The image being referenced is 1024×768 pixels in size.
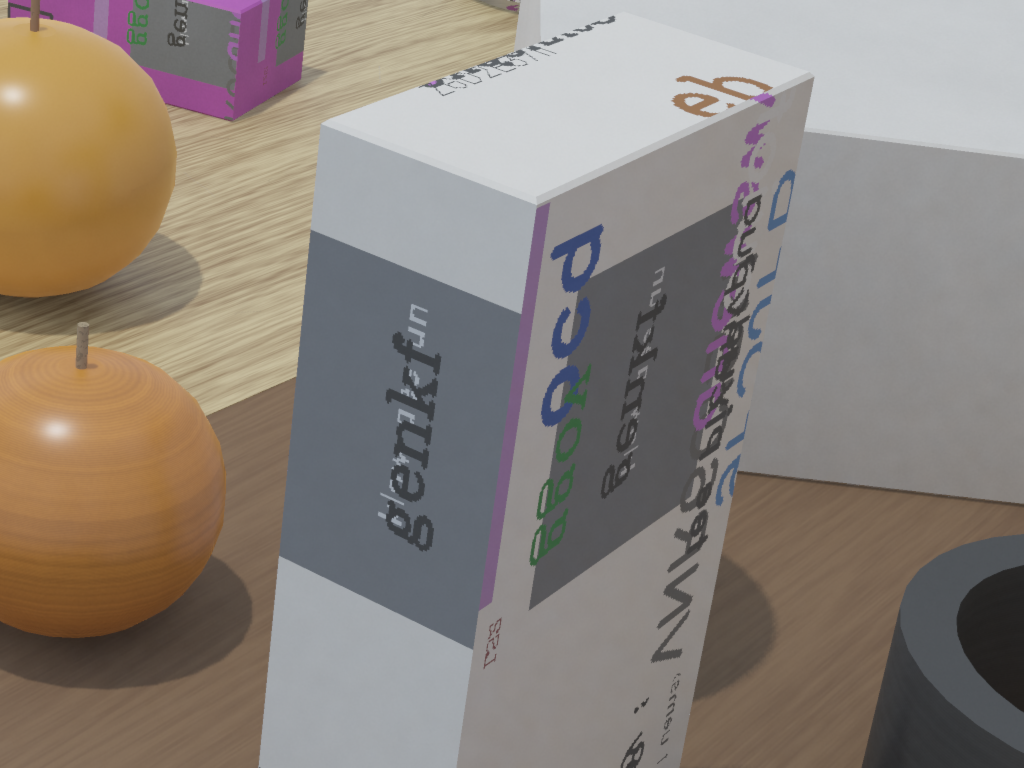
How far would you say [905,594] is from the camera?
1.602 feet

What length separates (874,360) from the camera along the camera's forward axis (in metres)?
0.613

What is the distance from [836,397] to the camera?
0.618 metres

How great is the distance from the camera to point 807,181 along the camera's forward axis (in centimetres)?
59.0

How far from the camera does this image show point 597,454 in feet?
1.254

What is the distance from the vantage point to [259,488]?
589 millimetres

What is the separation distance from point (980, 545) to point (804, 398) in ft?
0.375

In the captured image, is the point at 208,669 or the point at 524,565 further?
the point at 208,669

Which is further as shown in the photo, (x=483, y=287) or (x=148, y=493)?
(x=148, y=493)

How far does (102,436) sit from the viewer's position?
489mm

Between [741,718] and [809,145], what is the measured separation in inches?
5.90

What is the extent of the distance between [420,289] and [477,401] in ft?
0.062

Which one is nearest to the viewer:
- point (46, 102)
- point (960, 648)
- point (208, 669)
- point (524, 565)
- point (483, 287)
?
point (483, 287)

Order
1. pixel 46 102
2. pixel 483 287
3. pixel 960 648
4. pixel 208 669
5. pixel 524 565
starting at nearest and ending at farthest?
pixel 483 287 → pixel 524 565 → pixel 960 648 → pixel 208 669 → pixel 46 102

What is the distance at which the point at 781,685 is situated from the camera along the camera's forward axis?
539 millimetres

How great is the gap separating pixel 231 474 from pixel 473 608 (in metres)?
0.237

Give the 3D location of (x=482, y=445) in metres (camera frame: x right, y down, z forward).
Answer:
(-0.004, 0.009, 0.355)

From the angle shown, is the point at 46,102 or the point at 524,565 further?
the point at 46,102

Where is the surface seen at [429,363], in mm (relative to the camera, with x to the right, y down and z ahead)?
(-13, -3, 355)

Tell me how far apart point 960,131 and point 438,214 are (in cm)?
28.4

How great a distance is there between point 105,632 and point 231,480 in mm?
89

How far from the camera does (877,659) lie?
0.555 metres

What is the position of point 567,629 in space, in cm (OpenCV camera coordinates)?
(0.9, 4.2, 39.7)
